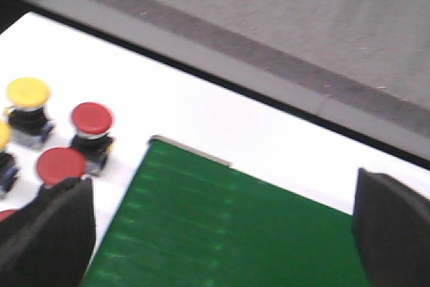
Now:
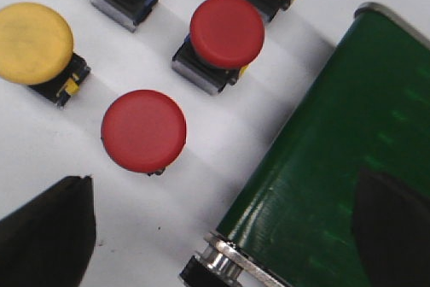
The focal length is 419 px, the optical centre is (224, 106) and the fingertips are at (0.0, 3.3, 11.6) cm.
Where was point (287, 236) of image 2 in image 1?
[129, 279]
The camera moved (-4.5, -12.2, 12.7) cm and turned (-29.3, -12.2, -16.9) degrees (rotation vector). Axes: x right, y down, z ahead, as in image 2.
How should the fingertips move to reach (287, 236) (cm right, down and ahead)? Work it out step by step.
In image 1: (129, 279)
Lens distortion: small
Without the rotation = (129, 279) rotated by (29.3, 12.2, 16.9) degrees = (212, 37)
Shift in y = 37 - 236 = -199 px
Pixels from centre = 37 - 106 = -69 px
Depth = (focal length · move down - pixels from centre · move ahead) / shift = (419 · (-12.2) - (-69) · 12.7) / (-199) = (-5111.8 - (-876.3)) / (-199) = -4235.5 / (-199) = 21.3 cm
Right of the camera = (x - centre x) · depth / focal length = (287 - 224) · 21.3 / 419 = 3.2 cm
Down from the camera = (y - centre y) · depth / focal length = (236 - 106) · 21.3 / 419 = 6.6 cm
From the fingertips = (right, down, depth) - fingertips = (3.2, 6.6, 21.3) - (0.0, 3.3, 11.6) = (3.2, 3.3, 9.7) cm
Between the fingers? no
